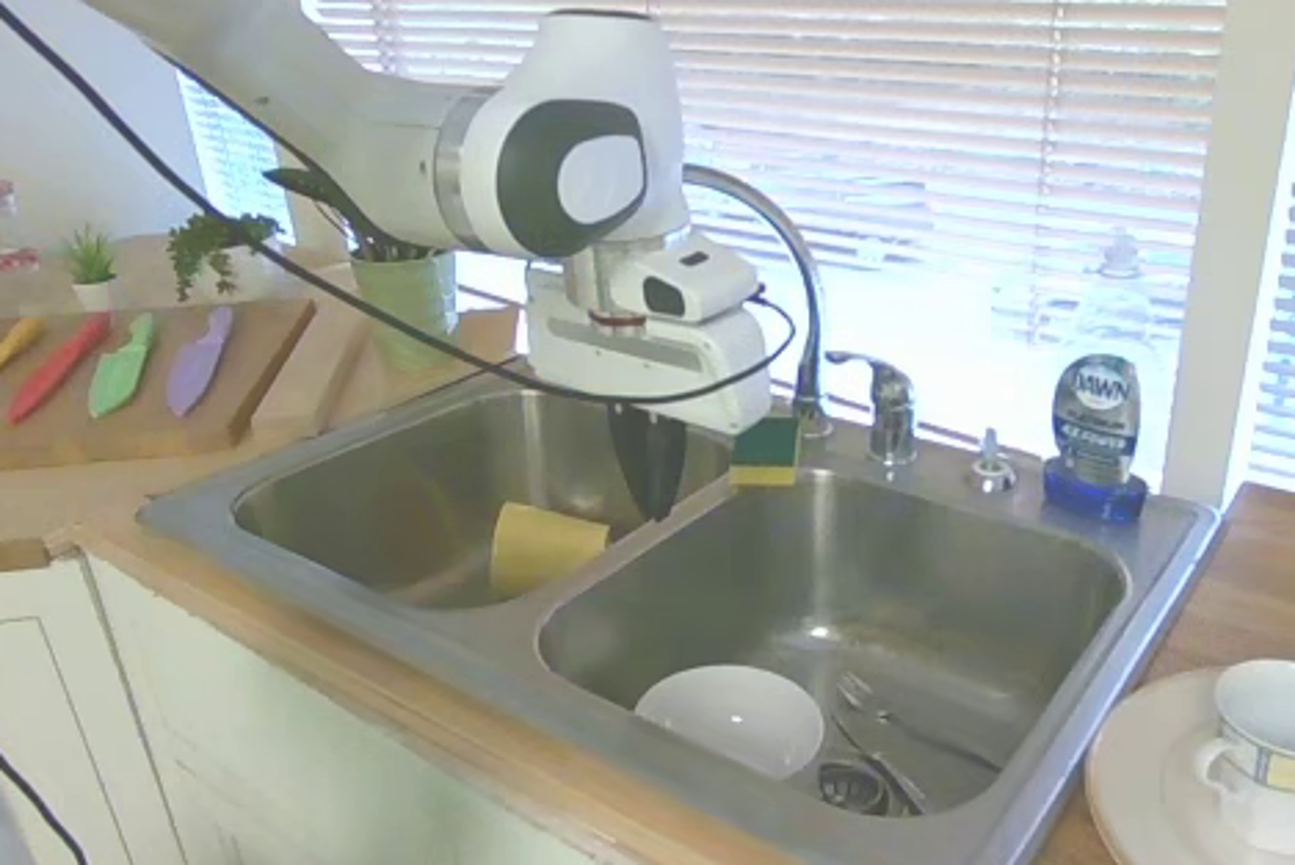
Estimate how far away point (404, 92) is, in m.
0.613
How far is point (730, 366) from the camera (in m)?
0.670
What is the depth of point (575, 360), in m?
0.762
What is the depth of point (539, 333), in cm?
77.5
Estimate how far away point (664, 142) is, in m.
0.650
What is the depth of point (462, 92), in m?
0.596
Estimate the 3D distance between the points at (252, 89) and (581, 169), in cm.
16.5
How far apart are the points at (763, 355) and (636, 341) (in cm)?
8.9
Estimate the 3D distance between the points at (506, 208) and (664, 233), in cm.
12.8
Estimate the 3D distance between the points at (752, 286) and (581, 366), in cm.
15.1
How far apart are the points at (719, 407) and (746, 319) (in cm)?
5.9
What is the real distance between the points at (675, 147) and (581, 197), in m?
0.099
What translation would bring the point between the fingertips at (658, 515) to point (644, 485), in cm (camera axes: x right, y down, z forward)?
-0.9, -2.3, -1.1
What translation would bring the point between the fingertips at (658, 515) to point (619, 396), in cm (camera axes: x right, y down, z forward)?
-2.1, -8.5, -5.5
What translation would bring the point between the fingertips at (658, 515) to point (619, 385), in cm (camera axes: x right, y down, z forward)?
-2.0, -9.3, -6.1
